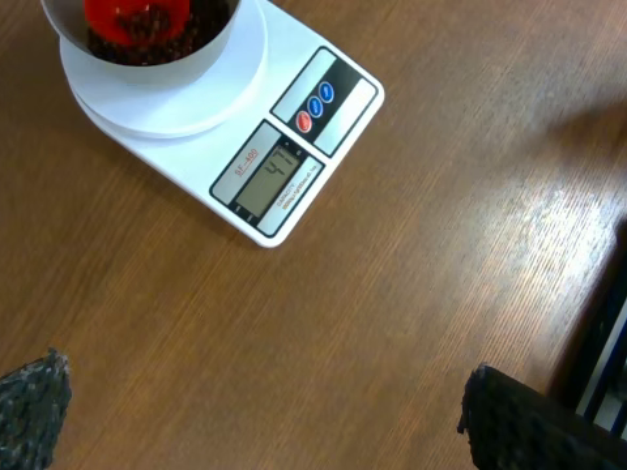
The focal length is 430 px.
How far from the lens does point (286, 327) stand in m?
0.300

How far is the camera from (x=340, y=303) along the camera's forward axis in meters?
0.308

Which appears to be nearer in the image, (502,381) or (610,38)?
(502,381)

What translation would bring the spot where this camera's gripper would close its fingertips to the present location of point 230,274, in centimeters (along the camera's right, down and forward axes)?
(-5.0, -0.5, 20.6)

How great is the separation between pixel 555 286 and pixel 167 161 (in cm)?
29.9

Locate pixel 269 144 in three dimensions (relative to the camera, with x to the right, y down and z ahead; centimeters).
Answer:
(-3.2, -6.4, 30.0)

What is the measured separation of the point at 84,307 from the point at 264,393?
14.0cm

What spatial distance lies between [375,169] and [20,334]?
0.282 m

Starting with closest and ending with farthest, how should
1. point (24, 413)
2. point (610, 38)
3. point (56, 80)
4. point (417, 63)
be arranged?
point (24, 413) < point (56, 80) < point (417, 63) < point (610, 38)

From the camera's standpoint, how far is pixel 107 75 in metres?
0.243

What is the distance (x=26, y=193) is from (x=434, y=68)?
0.329m

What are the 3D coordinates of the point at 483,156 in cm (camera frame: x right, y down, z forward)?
(13.2, -6.2, 34.4)

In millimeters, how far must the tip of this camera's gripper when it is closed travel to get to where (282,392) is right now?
211

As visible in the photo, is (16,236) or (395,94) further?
(395,94)

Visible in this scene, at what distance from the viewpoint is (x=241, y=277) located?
30.1 centimetres

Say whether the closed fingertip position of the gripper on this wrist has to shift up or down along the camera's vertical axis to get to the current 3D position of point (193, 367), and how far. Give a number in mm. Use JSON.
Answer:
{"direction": "down", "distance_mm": 58}

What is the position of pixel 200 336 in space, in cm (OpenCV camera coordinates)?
(-7.9, 7.1, 29.0)

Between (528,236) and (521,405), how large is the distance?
11.23 inches

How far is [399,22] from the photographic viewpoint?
0.355 meters

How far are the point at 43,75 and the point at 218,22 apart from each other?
14.9cm

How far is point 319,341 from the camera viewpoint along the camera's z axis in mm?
301

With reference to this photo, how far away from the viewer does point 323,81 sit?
314 millimetres

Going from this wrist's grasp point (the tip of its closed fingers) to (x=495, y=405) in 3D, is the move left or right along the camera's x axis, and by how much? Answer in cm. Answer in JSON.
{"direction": "right", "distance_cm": 4.7}

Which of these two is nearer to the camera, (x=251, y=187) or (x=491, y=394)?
(x=491, y=394)

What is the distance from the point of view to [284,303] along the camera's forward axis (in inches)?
11.90

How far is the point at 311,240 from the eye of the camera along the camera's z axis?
313mm

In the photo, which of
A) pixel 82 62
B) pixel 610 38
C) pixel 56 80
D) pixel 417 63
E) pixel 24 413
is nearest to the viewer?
pixel 24 413
